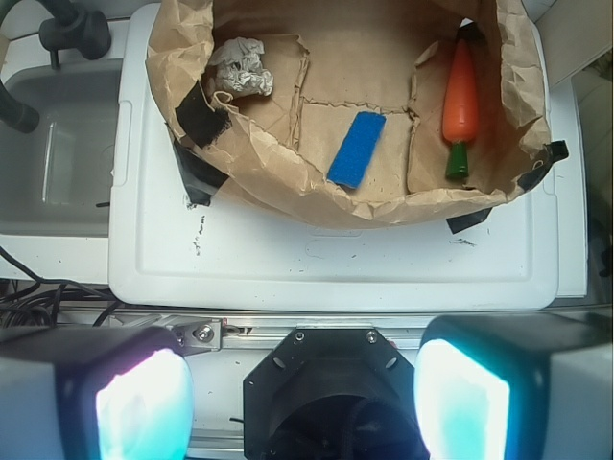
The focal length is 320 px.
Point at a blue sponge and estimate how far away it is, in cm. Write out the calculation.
Location: (357, 148)
Edge pixels: (342, 141), (372, 155)
Apparent size = √((372 − 342)² + (155 − 141)²) = 33 px
Real size ≈ 2.8 cm
Depth = focal length × real size ÷ apparent size = 320 × 2.8 ÷ 33 = 27.2 cm
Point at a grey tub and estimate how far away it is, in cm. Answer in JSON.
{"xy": [58, 153], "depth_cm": 32.1}
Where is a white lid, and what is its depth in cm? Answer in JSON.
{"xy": [337, 260], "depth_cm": 27.8}
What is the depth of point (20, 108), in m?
0.31
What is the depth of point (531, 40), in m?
0.18
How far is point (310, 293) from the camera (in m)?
0.28
